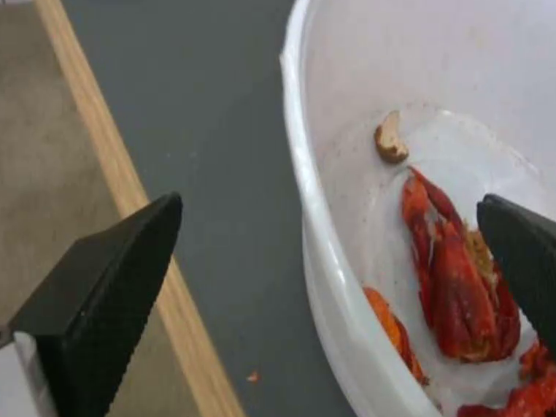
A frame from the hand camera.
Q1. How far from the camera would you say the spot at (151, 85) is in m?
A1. 0.234

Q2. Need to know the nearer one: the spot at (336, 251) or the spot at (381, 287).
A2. spot at (336, 251)

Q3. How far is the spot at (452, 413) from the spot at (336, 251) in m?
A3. 0.112

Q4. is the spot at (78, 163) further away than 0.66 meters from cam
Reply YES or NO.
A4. YES

